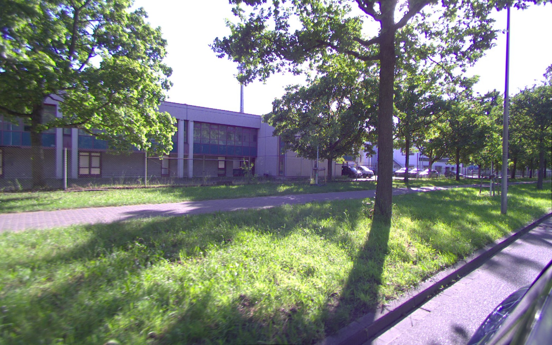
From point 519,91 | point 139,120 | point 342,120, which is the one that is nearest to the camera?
point 139,120

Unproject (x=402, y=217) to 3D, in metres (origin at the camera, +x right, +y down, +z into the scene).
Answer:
(3.30, 1.17, 7.22)

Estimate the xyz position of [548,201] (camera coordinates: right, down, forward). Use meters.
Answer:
(12.64, 1.40, 13.05)

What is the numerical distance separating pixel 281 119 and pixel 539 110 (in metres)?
19.0

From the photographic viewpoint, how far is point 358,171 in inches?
978

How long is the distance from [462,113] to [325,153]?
13.0 m

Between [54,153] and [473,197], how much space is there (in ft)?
109

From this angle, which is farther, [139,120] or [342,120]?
[342,120]

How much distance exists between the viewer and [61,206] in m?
7.58

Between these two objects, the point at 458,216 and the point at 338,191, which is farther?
the point at 338,191

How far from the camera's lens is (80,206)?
7.81m

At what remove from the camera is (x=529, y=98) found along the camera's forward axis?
21714 millimetres

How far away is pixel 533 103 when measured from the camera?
20934 millimetres

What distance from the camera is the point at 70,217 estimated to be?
250 inches

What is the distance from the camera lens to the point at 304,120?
2309cm

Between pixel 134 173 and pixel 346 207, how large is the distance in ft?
93.2

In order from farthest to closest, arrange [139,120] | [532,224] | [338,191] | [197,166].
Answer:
[197,166]
[338,191]
[139,120]
[532,224]

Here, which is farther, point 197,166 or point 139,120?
point 197,166

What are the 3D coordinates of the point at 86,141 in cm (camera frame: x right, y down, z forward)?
(-1730, -245, 2664)

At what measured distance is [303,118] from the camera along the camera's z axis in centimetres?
2302

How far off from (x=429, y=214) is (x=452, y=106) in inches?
640

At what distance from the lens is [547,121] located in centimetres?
1952

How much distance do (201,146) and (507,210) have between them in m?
29.4
